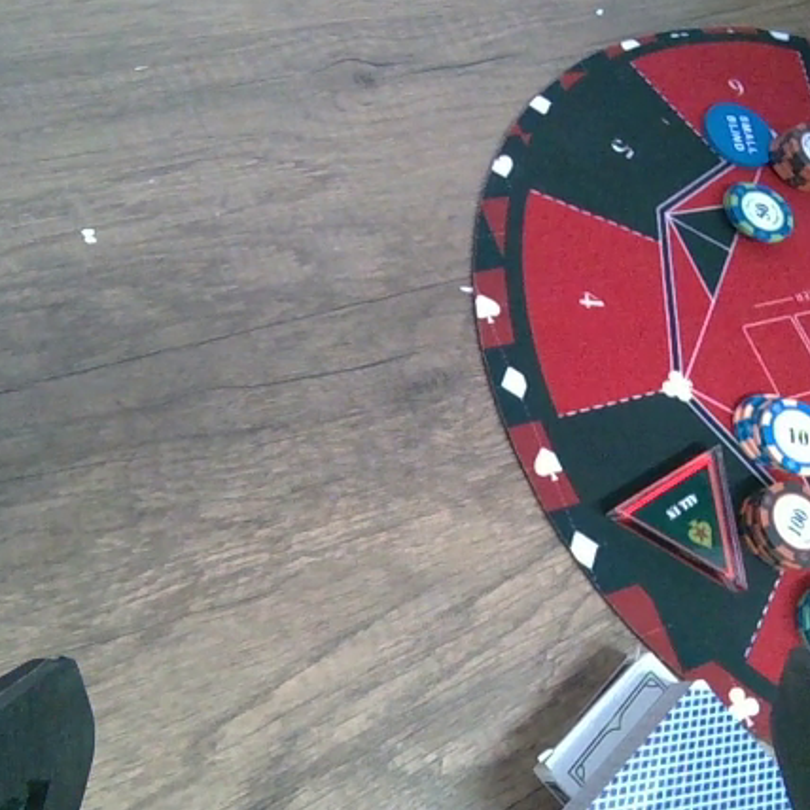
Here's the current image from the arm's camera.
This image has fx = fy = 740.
Must the jaws be moved left so they line up with the triangular marker near (682, 513)? Write 1 for yes and 0 for no.
0
How far should I advance the hand so its fingertips are level with the triangular marker near (682, 513)? Answer in cm. No need to be exact.
around 22 cm
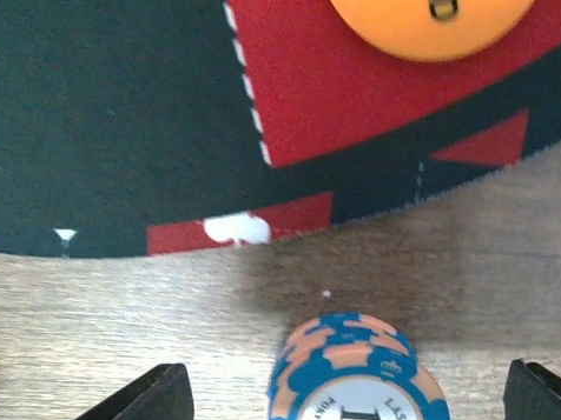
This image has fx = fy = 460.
Must the jaws be moved left so they line up with the orange button near (422, 1)? Write 1 for yes and 0 for no.
0
How far should I advance the hand so its fingertips are level with the orange button near (422, 1)? Answer in cm. No need to be exact.
around 3 cm
